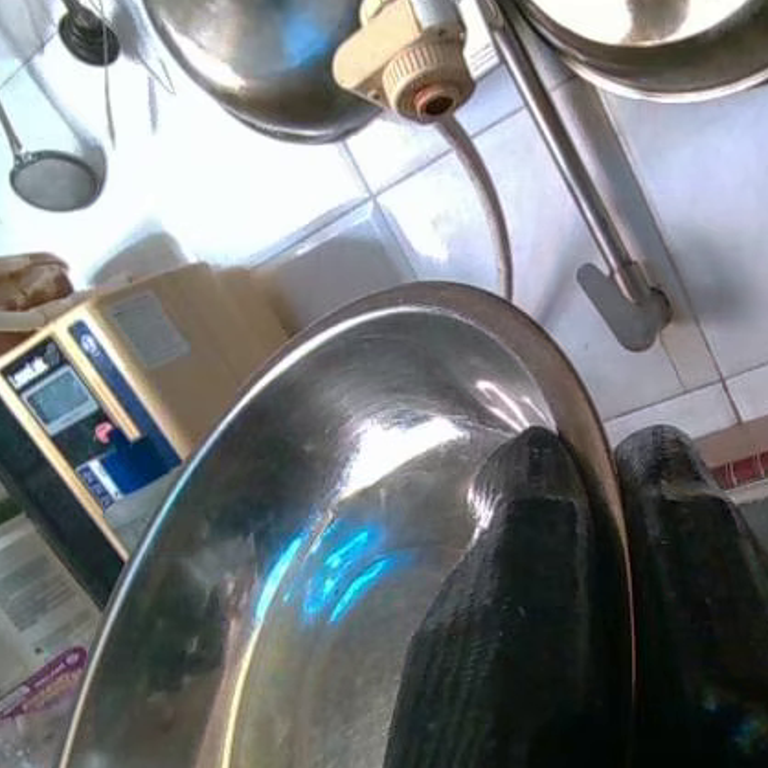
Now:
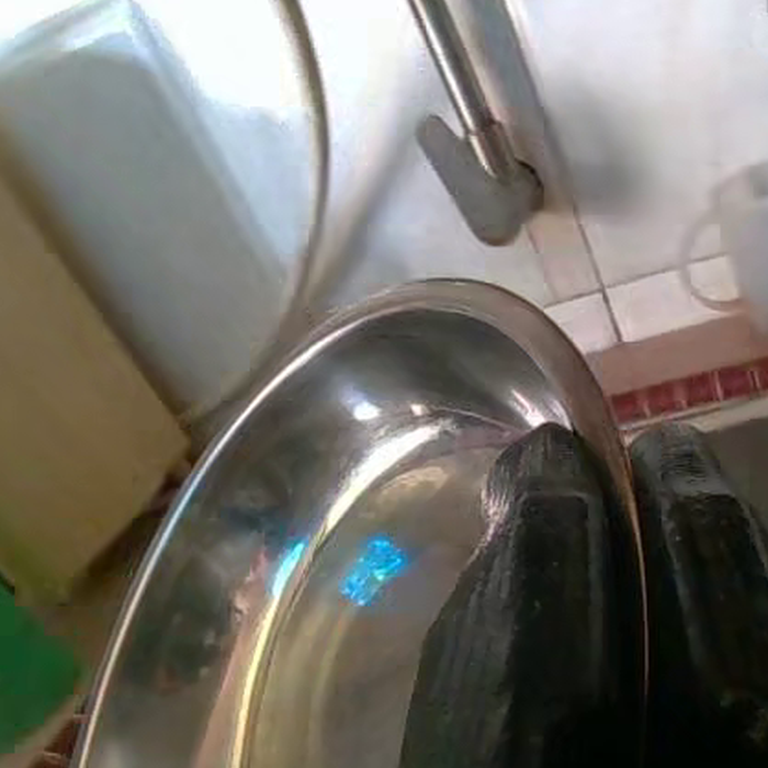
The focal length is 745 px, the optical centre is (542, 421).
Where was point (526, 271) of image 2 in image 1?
[661, 368]
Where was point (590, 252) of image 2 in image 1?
[711, 352]
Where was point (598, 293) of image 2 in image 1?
[718, 383]
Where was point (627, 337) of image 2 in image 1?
[745, 416]
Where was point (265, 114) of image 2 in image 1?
[466, 271]
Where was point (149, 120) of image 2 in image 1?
[381, 279]
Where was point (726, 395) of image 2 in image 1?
out of view
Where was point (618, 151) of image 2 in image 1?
[727, 275]
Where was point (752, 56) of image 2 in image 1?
out of view
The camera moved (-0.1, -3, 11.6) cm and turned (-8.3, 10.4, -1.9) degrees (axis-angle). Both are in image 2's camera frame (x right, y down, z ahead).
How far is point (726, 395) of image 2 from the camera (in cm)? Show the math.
Same point in image 1: out of view, so can't triangulate
Estimated depth ~ 37.0 cm
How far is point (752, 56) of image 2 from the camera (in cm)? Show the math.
Same point in image 1: out of view, so can't triangulate
Estimated depth ~ 36.3 cm
